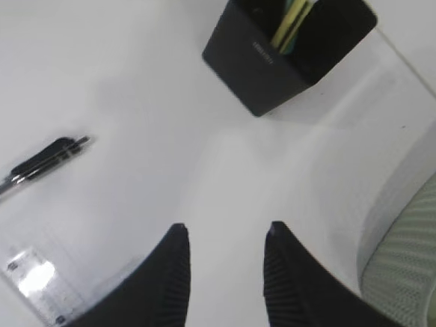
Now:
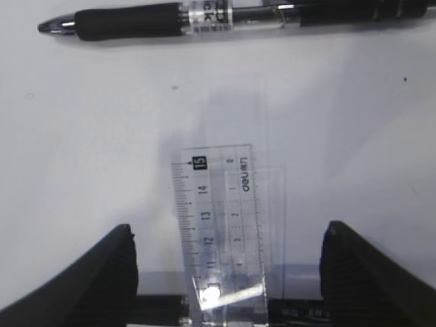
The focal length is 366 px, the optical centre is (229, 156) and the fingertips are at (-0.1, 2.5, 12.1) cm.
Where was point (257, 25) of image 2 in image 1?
[8, 190]
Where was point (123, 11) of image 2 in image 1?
out of view
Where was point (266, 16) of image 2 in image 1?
[10, 185]
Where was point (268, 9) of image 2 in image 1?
[8, 182]
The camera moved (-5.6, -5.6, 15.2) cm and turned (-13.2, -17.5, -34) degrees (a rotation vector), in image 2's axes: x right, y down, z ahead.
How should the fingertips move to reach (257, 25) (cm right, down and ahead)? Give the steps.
In image 1: (8, 190)
Lens distortion: small
Corrected for the turn = (8, 190) rotated by (13.2, 17.5, 34) degrees = (170, 22)
Disparity in x = 170 − 257 = -87 px
Pixels from centre = 170 − 229 = -59 px
Depth = (focal length × move right − pixels from centre × move ahead) ÷ disparity = (366 × (-5.6) − (-59) × 15.2) ÷ (-87) = (-2049.6 − (-896.8)) ÷ (-87) = -1152.8 ÷ (-87) = 13.3 cm
Right of the camera = (x − centre x) × depth ÷ focal length = (257 − 229) × 13.3 ÷ 366 = 1.0 cm
Down from the camera = (y − centre y) × depth ÷ focal length = (25 − 156) × 13.3 ÷ 366 = -4.8 cm
From the fingertips = (right, down, depth) − fingertips = (1.0, -4.8, 13.3) − (-0.1, 2.5, 12.1) = (1.1, -7.3, 1.2) cm
Between the fingers? no
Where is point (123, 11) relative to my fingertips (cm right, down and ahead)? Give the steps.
In image 1: out of view, so can't triangulate
Depth by eye ≈ 13.4 cm
Right of the camera = (x − centre x) × depth ÷ focal length = (123 − 229) × 13.4 ÷ 366 = -3.9 cm
Down from the camera = (y − centre y) × depth ÷ focal length = (11 − 156) × 13.4 ÷ 366 = -5.3 cm
From the fingertips = (right, down, depth) − fingertips = (-3.9, -5.3, 13.4) − (-0.1, 2.5, 12.1) = (-3.8, -7.8, 1.3) cm
Between the fingers? no
